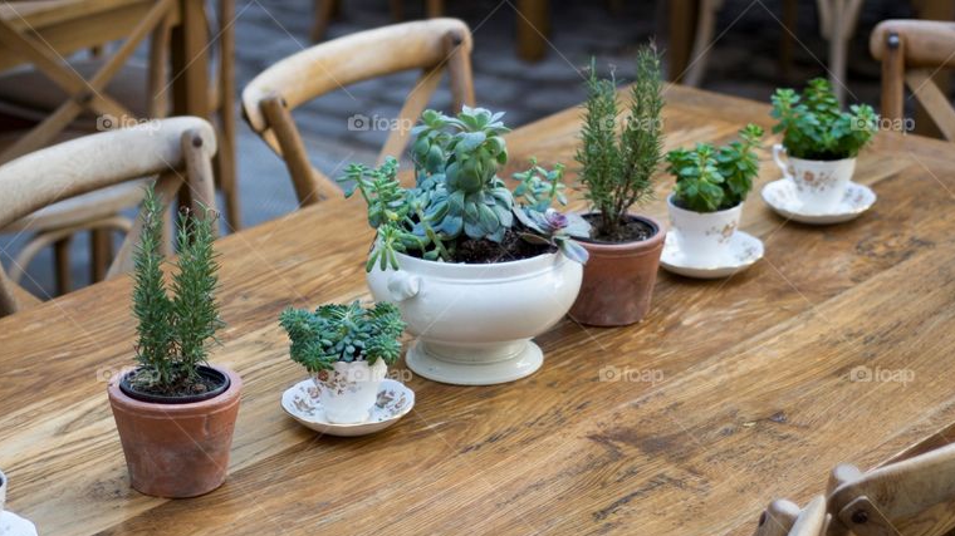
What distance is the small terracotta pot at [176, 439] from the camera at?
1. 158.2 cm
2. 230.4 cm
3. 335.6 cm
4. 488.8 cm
2

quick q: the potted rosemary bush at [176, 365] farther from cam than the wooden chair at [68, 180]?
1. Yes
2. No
2

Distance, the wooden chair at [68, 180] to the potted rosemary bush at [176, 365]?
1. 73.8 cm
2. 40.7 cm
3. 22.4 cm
1

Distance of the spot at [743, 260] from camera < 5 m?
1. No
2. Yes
2

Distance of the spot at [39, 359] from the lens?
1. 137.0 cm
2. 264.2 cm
2

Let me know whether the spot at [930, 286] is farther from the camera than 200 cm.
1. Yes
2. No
1

